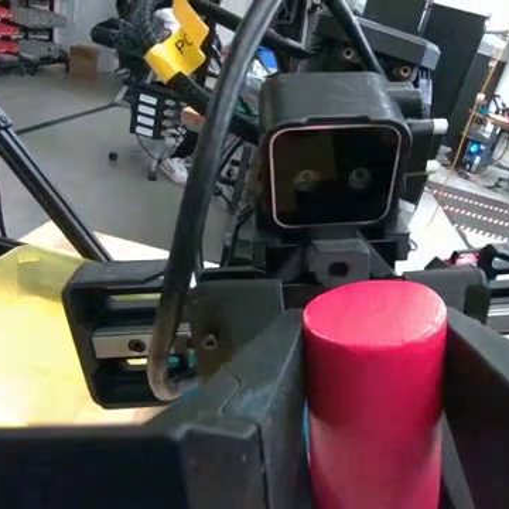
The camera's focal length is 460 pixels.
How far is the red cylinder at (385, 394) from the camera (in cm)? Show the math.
True size: about 2.7 cm
Endpoints: (308, 394), (441, 394)
Size in the image = 441 - 308 = 133 px
Distance from the camera = focal length * true size / size in the image = 460 * 2.7 / 133 = 9.3 cm
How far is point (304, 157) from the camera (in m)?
0.151
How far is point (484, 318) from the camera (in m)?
0.156
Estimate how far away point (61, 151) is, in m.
3.403
